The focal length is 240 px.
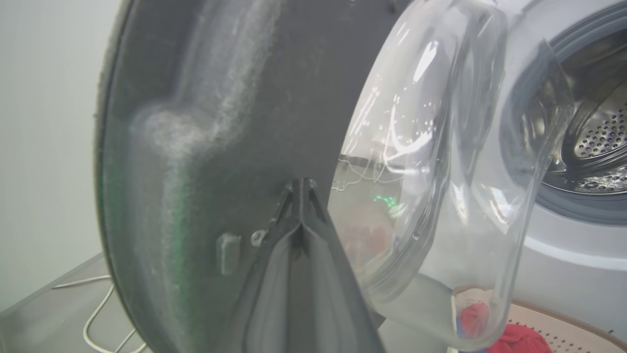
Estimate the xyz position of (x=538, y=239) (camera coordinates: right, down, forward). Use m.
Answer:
(0.437, 0.135, 0.443)

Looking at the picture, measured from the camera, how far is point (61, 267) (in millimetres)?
717

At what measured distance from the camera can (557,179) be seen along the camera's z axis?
401 mm

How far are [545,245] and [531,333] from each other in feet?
0.580

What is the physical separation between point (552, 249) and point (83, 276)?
1262mm

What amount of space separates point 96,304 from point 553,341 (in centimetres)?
110.8

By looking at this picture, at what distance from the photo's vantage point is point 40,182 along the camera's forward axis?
61.8 cm

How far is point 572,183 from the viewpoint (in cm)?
39.4

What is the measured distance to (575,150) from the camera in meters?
0.377

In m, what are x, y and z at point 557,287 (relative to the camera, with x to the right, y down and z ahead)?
(0.485, 0.234, 0.444)

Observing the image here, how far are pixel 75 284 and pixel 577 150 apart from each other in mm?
1302

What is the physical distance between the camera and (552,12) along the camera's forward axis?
0.316 m

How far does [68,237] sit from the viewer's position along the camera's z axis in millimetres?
716

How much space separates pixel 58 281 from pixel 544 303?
132.7 centimetres

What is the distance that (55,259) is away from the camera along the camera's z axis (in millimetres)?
697

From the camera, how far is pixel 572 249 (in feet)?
1.367

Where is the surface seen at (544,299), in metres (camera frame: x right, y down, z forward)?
(0.484, 0.271, 0.467)
